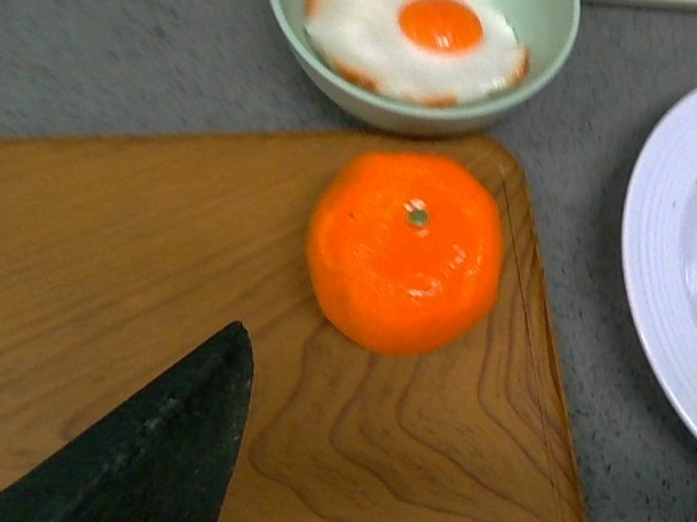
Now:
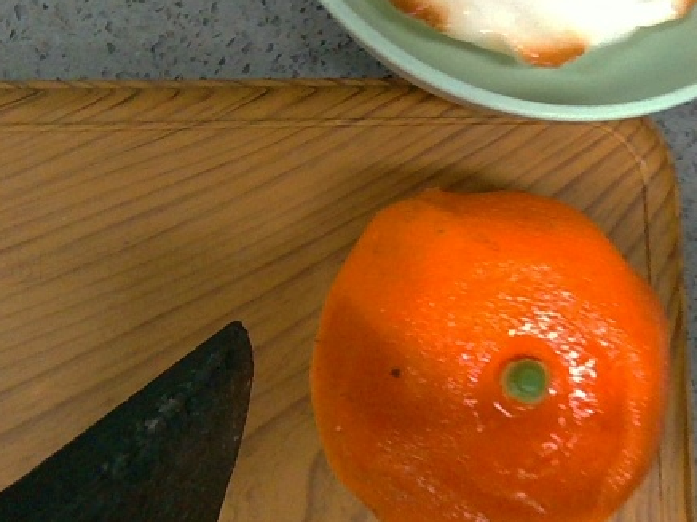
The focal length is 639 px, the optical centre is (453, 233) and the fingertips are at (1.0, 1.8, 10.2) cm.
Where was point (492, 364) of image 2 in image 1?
[401, 210]
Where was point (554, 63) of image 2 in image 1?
[439, 107]
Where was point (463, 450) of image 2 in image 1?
[388, 252]
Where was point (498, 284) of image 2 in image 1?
[404, 179]
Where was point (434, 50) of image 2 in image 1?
[372, 100]
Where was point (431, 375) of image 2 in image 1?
[369, 216]
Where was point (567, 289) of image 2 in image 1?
[441, 184]
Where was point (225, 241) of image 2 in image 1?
[251, 216]
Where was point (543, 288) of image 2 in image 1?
[428, 181]
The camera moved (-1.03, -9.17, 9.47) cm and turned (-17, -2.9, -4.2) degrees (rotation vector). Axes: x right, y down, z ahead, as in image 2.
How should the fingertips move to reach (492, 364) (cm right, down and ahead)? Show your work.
In image 1: (401, 210)
Lens distortion: small
With the camera's turn undone = (401, 210) rotated by (17, 2.9, 4.2) degrees = (441, 10)
Parallax in y = 10 - 364 = -354 px
Pixels from centre = 10 - 233 = -223 px
Depth = (focal length × move down - pixels from centre × move ahead) / parallax = (639 × (-9.17) - (-223) × 9.47) / (-354) = (-5859.63 - (-2111.81)) / (-354) = -3747.82 / (-354) = 10.6 cm
Right of the camera = (x - centre x) × depth / focal length = (492 - 453) × 10.6 / 639 = 0.6 cm
Down from the camera = (y - centre y) × depth / focal length = (364 - 233) × 10.6 / 639 = 2.2 cm
Offset = (right, down, depth) - fingertips = (0.6, 2.2, 10.6) - (1.0, 1.8, 10.2) = (-0.4, 0.4, 0.4) cm
Between the fingers? yes
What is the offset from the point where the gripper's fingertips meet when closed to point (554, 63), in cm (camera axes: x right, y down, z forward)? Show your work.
In image 1: (439, 107)
Lens distortion: small
With the camera's turn undone = (439, 107) rotated by (17, 2.9, 4.2) degrees = (490, -109)
Parallax in y = -109 - 63 = -172 px
Pixels from centre = -109 - 233 = -342 px
Depth = (focal length × move down - pixels from centre × move ahead) / parallax = (639 × (-9.17) - (-342) × 9.47) / (-172) = (-5859.63 - (-3238.74)) / (-172) = -2620.89 / (-172) = 15.2 cm
Right of the camera = (x - centre x) × depth / focal length = (554 - 453) × 15.2 / 639 = 2.4 cm
Down from the camera = (y - centre y) × depth / focal length = (63 - 233) × 15.2 / 639 = -4.0 cm
Offset = (right, down, depth) - fingertips = (2.4, -4.0, 15.2) - (1.0, 1.8, 10.2) = (1.4, -5.8, 5.0) cm
Between the fingers? no
